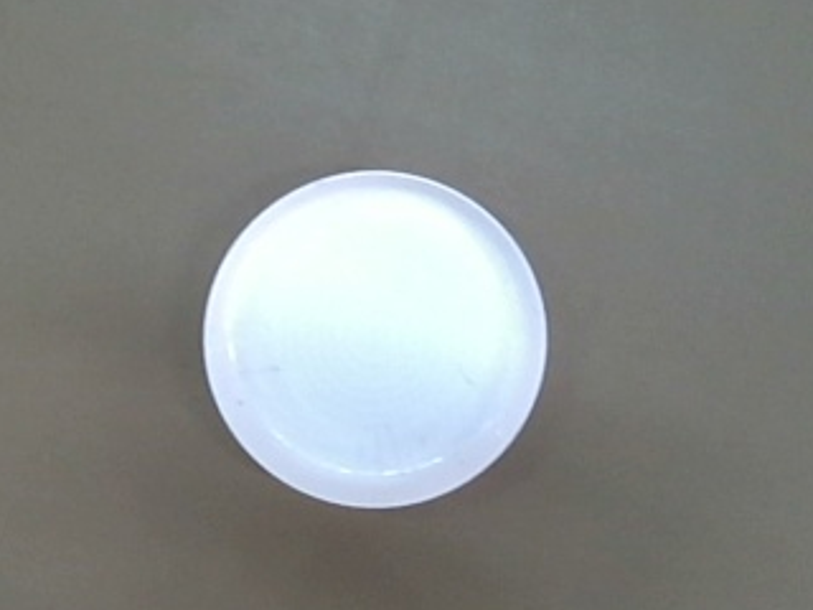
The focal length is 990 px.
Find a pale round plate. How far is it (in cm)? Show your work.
Position in the image: (377, 326)
Edge pixels: (204, 339), (544, 339)
Size in pixels = 544 - 204 = 340 px
True size ~ 18.7 cm
Distance = focal length * true size / size in pixels = 990 * 18.7 / 340 = 54.5 cm
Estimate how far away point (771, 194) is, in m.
0.524
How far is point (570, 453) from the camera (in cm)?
55.6
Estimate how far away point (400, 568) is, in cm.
57.5
